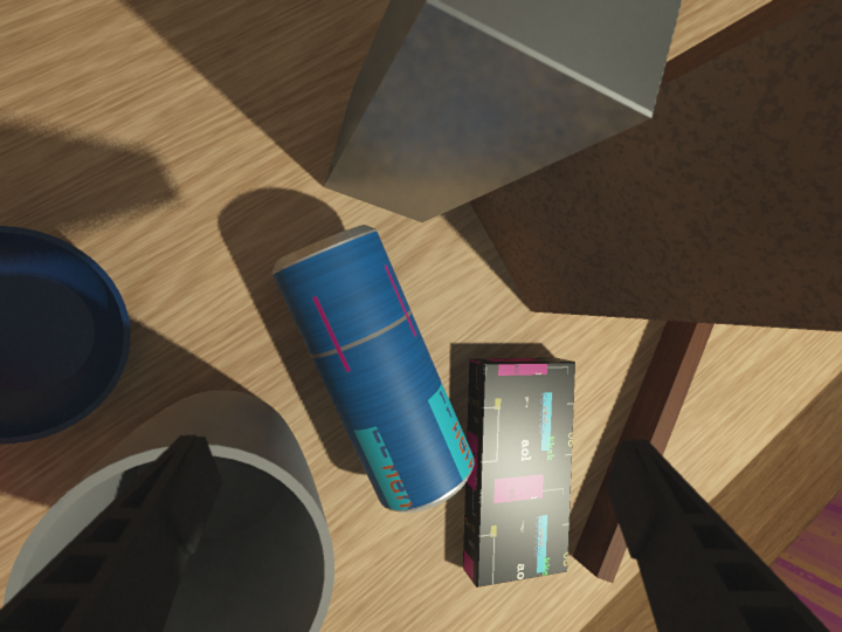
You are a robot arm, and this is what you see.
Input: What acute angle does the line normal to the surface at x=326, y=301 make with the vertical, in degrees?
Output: approx. 26 degrees
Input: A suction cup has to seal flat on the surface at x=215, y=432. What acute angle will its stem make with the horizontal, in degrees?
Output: approx. 0 degrees
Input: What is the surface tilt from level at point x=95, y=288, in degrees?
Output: approx. 43 degrees
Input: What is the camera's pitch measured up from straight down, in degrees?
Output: approx. 18 degrees
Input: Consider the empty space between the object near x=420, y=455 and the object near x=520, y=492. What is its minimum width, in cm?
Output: approx. 1.0 cm
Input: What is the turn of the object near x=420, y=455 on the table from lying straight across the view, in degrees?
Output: approx. 66 degrees
